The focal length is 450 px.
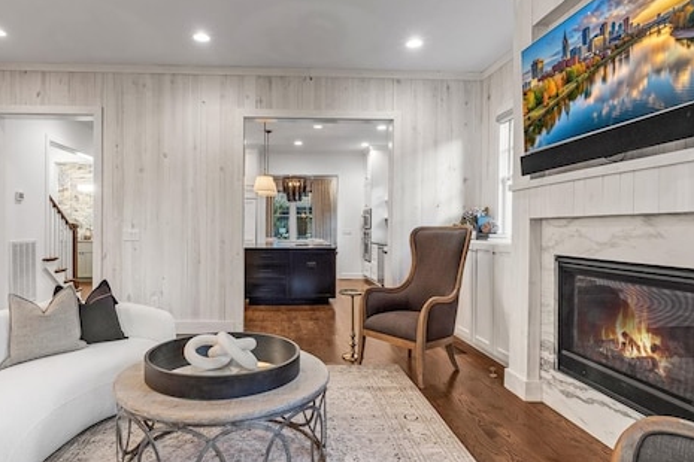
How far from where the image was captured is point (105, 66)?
445 centimetres

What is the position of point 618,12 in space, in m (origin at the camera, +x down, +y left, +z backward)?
(-1.03, -1.26, -2.27)

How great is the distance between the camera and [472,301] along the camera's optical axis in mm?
4418

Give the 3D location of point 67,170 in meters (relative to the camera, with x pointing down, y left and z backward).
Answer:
(-1.30, 6.03, -9.10)

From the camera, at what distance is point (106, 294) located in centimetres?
282

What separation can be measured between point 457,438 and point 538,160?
5.68 ft

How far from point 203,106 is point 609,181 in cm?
376

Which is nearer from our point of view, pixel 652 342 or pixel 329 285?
pixel 652 342

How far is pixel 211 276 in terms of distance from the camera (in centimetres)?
465

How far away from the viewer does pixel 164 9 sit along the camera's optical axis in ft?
11.1

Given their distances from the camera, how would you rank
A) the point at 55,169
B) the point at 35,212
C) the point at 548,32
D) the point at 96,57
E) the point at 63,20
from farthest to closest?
the point at 55,169, the point at 35,212, the point at 96,57, the point at 63,20, the point at 548,32

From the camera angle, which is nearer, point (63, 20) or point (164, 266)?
point (63, 20)

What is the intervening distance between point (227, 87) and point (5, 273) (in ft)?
10.3

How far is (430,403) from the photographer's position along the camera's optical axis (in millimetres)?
2983

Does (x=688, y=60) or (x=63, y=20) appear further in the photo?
(x=63, y=20)

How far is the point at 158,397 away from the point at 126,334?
1343mm

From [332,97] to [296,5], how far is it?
1.44 m

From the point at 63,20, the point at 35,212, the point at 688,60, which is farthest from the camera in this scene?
the point at 35,212

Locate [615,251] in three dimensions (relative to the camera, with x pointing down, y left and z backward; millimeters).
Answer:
(106, -1368, -2470)

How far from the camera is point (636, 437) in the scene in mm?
1280

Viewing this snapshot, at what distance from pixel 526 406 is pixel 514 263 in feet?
3.12

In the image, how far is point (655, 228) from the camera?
2.22 m

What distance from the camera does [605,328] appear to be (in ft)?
8.63
